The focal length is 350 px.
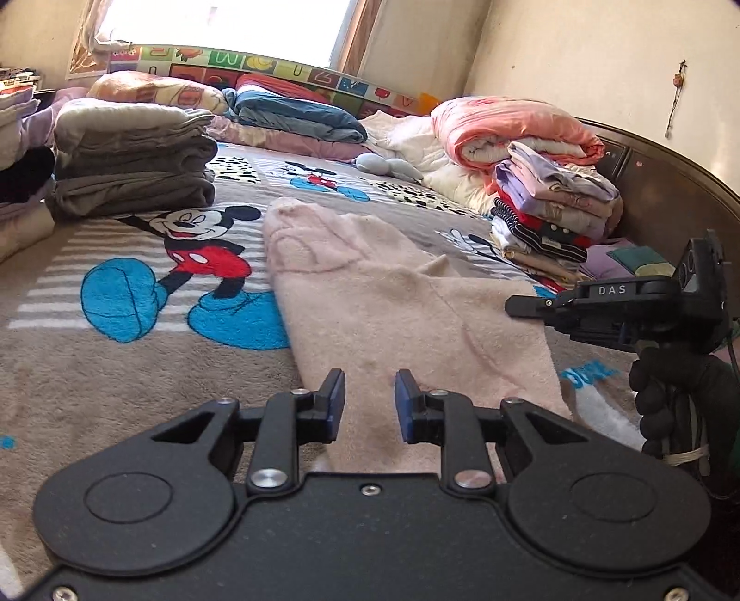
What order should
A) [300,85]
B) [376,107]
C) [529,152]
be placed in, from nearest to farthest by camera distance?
[529,152] < [300,85] < [376,107]

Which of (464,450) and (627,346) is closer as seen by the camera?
(464,450)

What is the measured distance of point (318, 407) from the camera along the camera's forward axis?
10.0cm

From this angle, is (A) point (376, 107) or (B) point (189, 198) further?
(A) point (376, 107)

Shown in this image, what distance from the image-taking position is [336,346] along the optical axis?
0.742ft

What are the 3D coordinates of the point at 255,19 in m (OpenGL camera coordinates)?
(-0.598, 1.426, -1.260)

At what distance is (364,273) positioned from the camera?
0.315m

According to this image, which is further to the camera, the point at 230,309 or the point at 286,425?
the point at 230,309

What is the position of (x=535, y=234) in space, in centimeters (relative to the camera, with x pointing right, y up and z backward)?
(33.4, 13.0, -64.1)

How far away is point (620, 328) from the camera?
221 mm

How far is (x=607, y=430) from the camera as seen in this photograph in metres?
0.261

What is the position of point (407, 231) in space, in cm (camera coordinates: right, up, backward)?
(6.4, 11.8, -60.8)

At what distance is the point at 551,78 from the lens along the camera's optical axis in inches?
52.00

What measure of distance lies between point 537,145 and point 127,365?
120.3 centimetres

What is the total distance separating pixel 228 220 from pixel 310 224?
0.126m

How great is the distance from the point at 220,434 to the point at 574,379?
364 millimetres

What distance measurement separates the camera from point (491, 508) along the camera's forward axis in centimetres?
5.2

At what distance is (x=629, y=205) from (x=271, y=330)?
1328mm

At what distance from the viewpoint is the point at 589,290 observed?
0.211 meters

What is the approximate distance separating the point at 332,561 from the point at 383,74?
2.060 meters

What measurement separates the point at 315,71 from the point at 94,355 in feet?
5.694

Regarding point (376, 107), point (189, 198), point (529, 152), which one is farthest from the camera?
point (376, 107)

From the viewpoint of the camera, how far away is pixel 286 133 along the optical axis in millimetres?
1174
